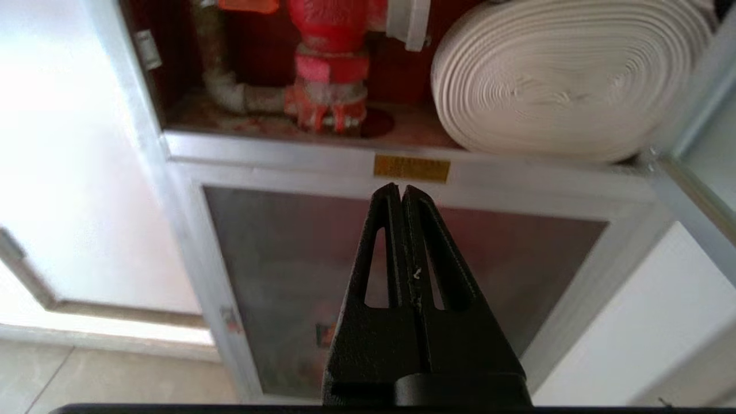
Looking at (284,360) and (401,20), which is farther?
(284,360)

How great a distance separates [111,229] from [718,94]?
3.688 feet

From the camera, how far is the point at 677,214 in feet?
1.29

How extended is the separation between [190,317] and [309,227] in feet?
2.62

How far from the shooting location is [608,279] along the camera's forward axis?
54.7 cm

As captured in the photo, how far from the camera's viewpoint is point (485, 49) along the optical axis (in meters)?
0.40

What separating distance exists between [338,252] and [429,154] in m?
0.22

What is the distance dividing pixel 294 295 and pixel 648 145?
0.56 meters

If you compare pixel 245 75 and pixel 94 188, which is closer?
pixel 245 75

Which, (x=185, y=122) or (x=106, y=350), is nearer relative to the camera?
(x=185, y=122)

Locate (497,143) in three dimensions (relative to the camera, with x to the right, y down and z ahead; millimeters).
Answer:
(155, -82, 458)

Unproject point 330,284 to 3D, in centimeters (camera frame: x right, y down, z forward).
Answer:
(-6.8, 12.4, 62.0)

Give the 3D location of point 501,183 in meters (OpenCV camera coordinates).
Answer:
(0.160, -0.033, 0.458)

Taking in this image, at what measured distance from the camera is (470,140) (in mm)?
458

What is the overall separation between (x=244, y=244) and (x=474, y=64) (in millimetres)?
411

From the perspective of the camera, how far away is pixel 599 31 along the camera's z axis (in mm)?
382

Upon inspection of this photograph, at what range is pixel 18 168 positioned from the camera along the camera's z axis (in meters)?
0.79

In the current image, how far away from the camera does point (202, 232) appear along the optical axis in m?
0.56

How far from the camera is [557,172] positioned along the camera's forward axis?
0.44m

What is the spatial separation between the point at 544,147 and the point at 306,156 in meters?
0.29

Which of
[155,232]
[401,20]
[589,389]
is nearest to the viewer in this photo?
[401,20]

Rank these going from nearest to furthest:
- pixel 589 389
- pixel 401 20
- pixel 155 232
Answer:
pixel 401 20
pixel 589 389
pixel 155 232

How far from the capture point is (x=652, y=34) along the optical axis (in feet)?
1.23
